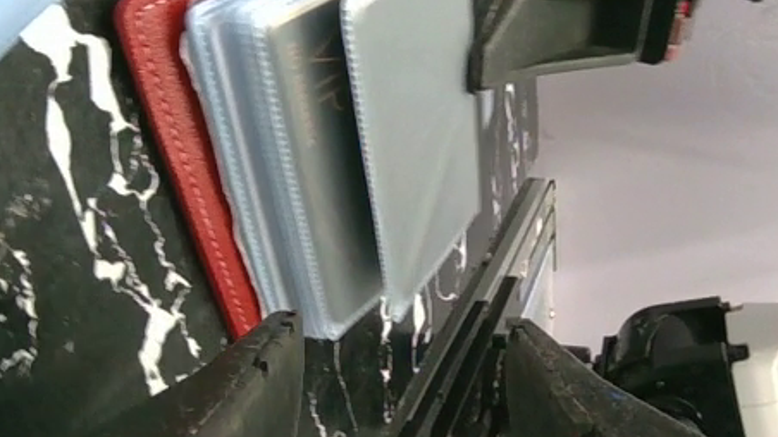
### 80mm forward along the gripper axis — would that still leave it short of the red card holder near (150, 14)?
no

